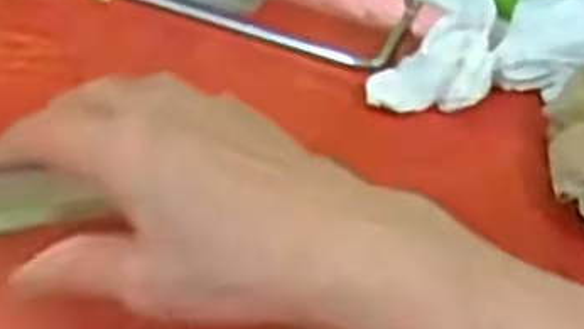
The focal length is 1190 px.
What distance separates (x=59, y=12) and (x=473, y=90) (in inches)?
7.82

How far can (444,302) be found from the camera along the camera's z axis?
1.094 ft

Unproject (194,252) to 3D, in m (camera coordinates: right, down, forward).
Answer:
(-0.029, 0.027, 0.365)

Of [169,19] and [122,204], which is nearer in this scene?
[122,204]

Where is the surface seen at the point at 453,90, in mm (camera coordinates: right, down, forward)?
(72, -33, 529)

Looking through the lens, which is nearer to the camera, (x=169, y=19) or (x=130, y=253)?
(x=130, y=253)

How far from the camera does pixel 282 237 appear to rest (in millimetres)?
354

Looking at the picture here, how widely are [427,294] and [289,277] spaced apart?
4.3 centimetres

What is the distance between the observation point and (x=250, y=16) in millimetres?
570

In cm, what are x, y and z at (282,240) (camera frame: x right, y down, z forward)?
(-0.3, 2.2, 35.4)

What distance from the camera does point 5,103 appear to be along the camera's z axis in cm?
52.3

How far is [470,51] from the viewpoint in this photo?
1.754ft

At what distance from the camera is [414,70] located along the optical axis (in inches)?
20.69

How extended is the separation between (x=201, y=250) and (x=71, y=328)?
9.9 centimetres

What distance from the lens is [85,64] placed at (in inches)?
21.38

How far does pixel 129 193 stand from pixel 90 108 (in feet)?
0.166

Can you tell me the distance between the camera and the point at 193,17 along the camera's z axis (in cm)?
56.8

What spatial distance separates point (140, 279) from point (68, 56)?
197 millimetres

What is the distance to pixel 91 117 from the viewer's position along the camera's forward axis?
1.316 feet

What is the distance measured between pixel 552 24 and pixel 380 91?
8.3 cm
